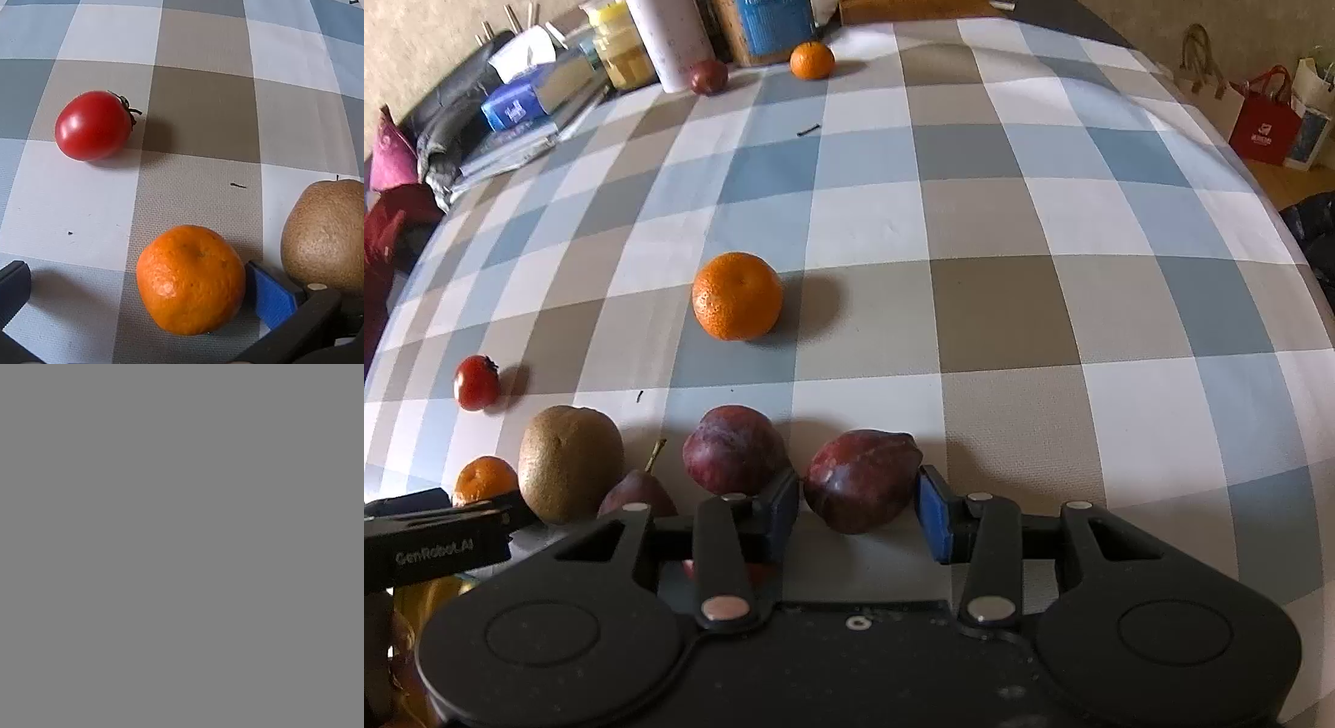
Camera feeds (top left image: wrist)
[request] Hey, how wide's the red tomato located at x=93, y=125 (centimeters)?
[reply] About 3.5 cm, judging by the image.
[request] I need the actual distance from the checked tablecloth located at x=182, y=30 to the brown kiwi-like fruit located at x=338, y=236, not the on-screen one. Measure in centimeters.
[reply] About 17.6 cm, straight-line.
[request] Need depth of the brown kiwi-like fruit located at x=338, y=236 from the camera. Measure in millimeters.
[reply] Its depth is about 122 mm.
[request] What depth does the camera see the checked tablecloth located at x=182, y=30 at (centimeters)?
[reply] Estimated at 23.3 cm.
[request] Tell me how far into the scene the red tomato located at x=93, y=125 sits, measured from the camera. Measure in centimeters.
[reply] Looks like 16.2 cm.
